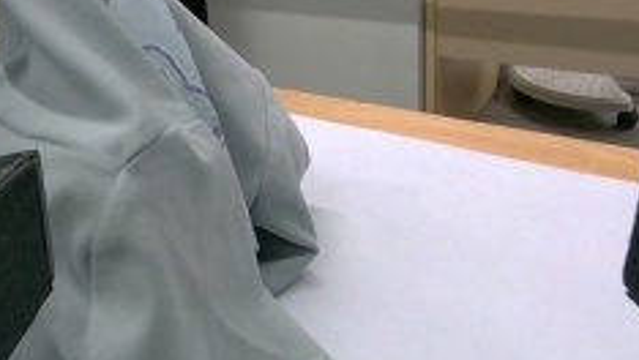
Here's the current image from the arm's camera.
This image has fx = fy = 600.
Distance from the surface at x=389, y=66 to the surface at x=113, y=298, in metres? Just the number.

1.51

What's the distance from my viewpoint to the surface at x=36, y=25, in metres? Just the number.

0.20

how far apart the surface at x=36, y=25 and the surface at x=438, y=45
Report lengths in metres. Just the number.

1.47

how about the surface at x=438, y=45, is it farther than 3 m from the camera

no

